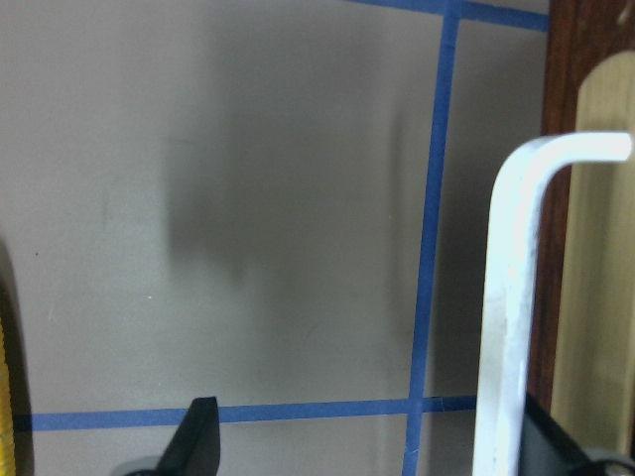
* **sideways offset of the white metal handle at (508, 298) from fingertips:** 4.0cm to the right
